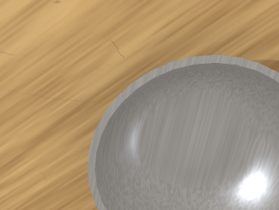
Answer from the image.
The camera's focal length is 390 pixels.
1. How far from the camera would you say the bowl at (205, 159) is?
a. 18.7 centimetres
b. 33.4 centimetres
a
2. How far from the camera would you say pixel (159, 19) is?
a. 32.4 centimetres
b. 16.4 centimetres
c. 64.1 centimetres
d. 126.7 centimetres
b
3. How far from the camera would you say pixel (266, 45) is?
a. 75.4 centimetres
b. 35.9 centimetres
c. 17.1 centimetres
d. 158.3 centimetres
c
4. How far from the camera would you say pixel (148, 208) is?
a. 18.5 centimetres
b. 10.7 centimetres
a
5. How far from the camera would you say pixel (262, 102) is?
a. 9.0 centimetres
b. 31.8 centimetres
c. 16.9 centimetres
c
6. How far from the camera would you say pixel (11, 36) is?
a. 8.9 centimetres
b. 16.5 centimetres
b
